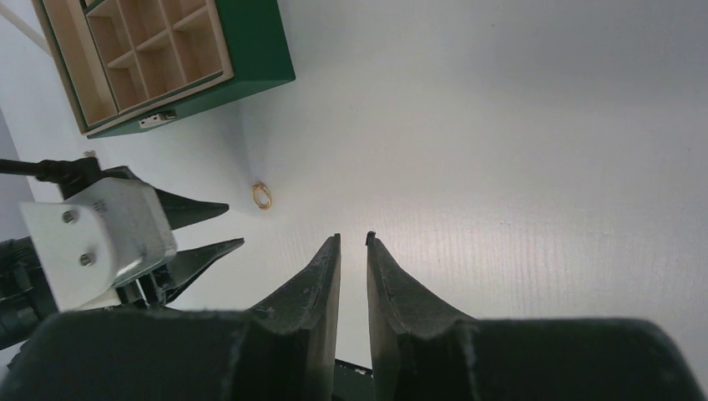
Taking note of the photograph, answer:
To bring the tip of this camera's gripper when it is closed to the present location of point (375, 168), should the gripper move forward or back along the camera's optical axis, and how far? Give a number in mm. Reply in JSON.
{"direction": "forward", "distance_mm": 115}

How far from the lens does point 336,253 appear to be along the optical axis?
12.3 centimetres

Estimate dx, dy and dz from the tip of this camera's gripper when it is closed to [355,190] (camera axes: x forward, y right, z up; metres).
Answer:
(0.130, 0.000, 0.025)

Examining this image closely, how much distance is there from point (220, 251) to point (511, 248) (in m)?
0.21

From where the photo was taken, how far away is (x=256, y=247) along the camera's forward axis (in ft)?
1.18

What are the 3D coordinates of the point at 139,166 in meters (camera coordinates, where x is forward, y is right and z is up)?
(0.426, -0.259, 0.041)

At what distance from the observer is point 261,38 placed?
252mm

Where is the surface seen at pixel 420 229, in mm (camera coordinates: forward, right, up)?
(261, 46, -21)

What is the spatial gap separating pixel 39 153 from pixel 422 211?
0.63 metres

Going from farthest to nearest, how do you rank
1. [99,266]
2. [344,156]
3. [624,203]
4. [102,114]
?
[102,114] → [344,156] → [624,203] → [99,266]

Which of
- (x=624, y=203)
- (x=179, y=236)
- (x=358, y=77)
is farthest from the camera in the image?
(x=179, y=236)

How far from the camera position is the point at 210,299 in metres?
0.43

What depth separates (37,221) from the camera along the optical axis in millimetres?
146

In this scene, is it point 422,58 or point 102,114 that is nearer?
point 422,58

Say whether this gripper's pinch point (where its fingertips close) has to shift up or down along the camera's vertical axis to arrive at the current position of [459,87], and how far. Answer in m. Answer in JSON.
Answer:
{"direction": "up", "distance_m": 0.086}

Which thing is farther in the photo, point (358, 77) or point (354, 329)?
point (354, 329)

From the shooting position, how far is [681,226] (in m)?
0.18

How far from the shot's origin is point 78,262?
5.87 inches

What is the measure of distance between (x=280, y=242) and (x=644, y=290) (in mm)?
272

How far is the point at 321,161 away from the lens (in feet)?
0.94

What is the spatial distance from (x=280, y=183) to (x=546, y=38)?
8.78 inches

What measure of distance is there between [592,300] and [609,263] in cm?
2.6

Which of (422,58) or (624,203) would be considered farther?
(422,58)

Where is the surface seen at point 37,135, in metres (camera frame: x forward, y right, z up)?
(0.547, -0.491, 0.100)

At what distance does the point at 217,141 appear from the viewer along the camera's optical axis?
0.34 m

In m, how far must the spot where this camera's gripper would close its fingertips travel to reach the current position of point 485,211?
0.12

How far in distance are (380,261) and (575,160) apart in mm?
150
